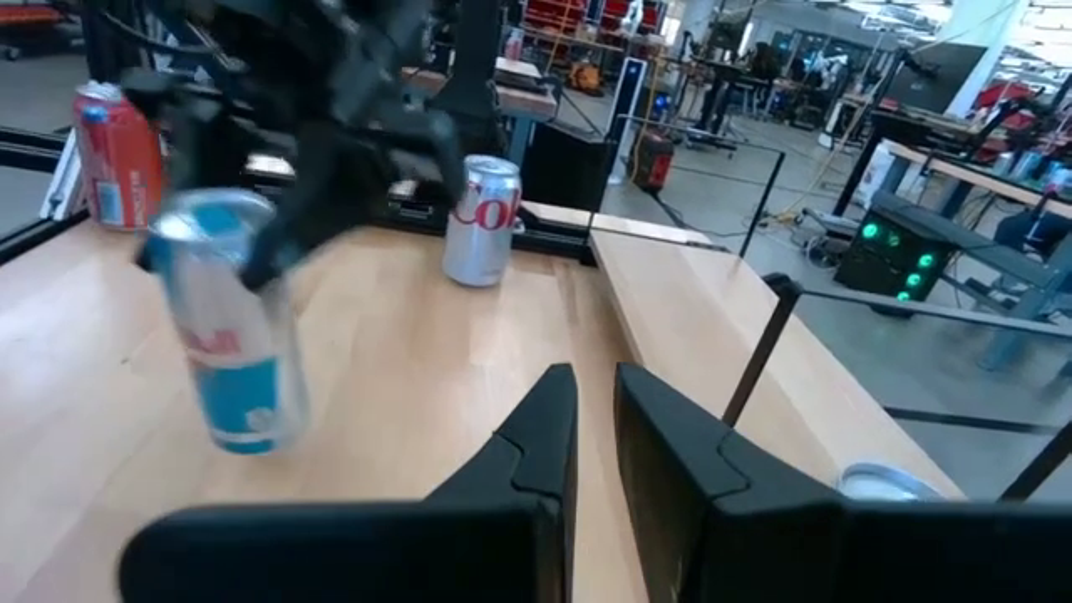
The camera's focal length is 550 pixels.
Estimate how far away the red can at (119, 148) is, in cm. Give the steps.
Real size ≈ 12.6 cm
Endpoints: (110, 85), (131, 229)
Size in pixels = sqrt((131 - 110)^2 + (229 - 85)^2) = 146 px
Depth = focal length * real size / size in pixels = 550 * 12.6 / 146 = 47.5 cm
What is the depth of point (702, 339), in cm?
47.4
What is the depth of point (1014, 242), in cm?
269.9
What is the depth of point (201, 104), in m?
0.27
